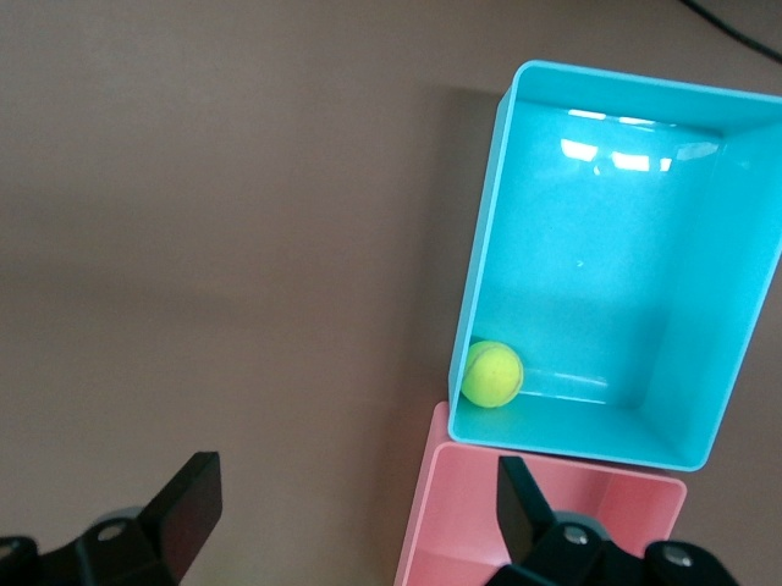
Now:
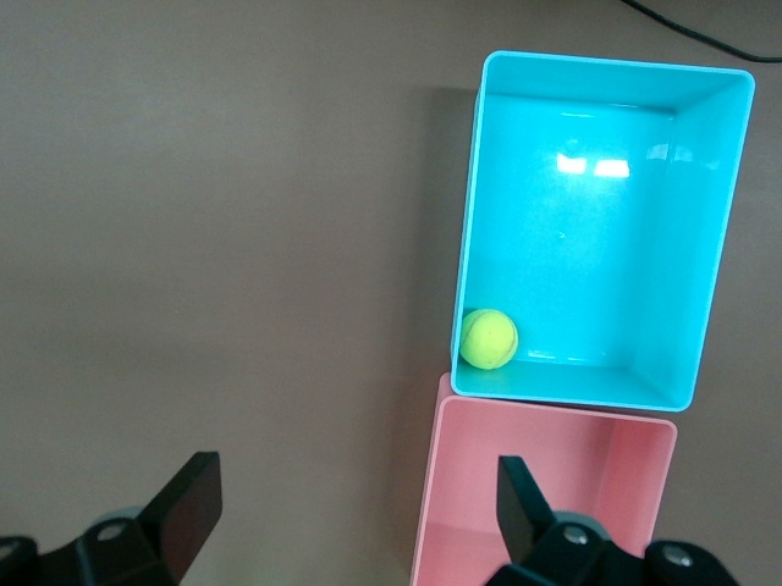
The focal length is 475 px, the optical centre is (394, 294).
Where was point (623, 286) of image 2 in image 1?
[642, 322]
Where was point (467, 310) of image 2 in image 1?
[472, 341]
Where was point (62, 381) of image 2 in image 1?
[25, 388]
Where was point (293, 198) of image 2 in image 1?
[284, 205]
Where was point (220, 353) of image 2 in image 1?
[198, 368]
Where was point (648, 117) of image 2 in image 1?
[690, 138]
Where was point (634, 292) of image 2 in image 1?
[653, 329]
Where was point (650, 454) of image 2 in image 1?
[655, 507]
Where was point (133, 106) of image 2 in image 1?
[103, 89]
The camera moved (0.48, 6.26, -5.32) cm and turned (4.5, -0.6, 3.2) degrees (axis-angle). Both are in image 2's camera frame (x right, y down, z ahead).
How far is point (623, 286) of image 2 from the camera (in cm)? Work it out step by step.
Match in image 1: (642, 322)
Lens distortion: small
With the camera's turn undone = (642, 322) rotated by (-4.5, 0.6, -3.2) degrees = (652, 346)
Parallax in y = 346 - 286 = 60 px
Pixels from centre = 346 - 294 = 52 px
Depth = (focal length × move down - pixels from centre × move ahead) / parallax = (475 × 6.26 - 52 × (-5.32)) / 60 = (2973.5 - (-276.64)) / 60 = 3250.14 / 60 = 54.2 cm
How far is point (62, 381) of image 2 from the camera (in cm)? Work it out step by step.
Match in image 1: (25, 388)
Lens distortion: small
With the camera's turn undone = (25, 388) rotated by (-4.5, 0.6, -3.2) degrees = (32, 447)
Parallax in y = 447 - 381 = 66 px
Pixels from centre = 447 - 294 = 153 px
Depth = (focal length × move down - pixels from centre × move ahead) / parallax = (475 × 6.26 - 153 × (-5.32)) / 66 = (2973.5 - (-813.96)) / 66 = 3787.46 / 66 = 57.4 cm
